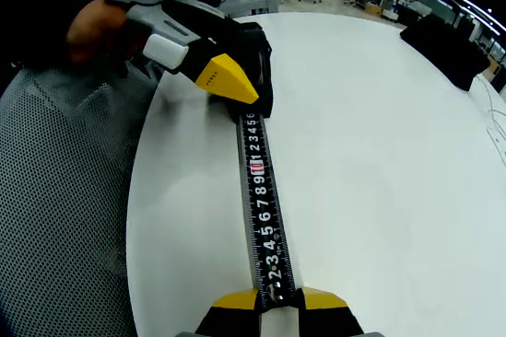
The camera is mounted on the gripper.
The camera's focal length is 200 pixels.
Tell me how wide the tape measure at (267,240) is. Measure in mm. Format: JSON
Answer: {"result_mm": 24}
